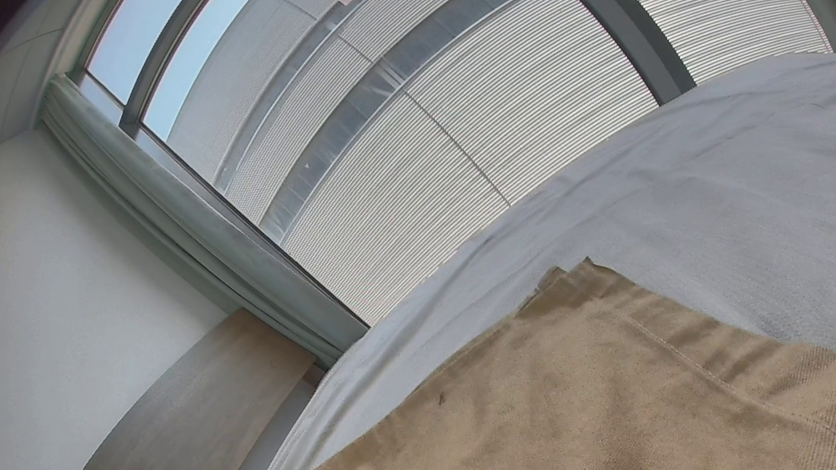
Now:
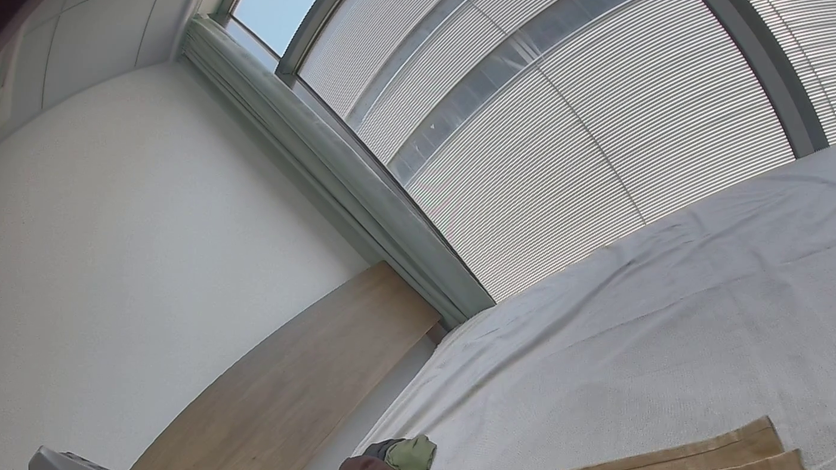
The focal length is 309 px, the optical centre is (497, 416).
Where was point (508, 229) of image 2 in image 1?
[368, 245]
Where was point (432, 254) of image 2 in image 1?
[290, 289]
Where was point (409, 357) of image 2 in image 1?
[284, 410]
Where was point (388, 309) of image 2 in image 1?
[252, 361]
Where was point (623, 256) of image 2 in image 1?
[485, 238]
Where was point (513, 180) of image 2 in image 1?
[363, 190]
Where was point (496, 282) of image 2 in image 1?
[367, 306]
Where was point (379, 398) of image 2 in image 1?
[257, 466]
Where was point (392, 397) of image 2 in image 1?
[272, 461]
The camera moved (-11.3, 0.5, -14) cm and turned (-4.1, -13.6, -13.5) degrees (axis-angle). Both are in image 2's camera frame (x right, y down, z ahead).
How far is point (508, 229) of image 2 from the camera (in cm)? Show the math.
Same point in image 1: (368, 245)
Lens distortion: too large to triangulate
Depth by eye ≈ 113.8 cm
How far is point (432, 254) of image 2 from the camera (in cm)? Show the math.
Same point in image 1: (290, 289)
Lens distortion: too large to triangulate
Depth by eye ≈ 118.8 cm
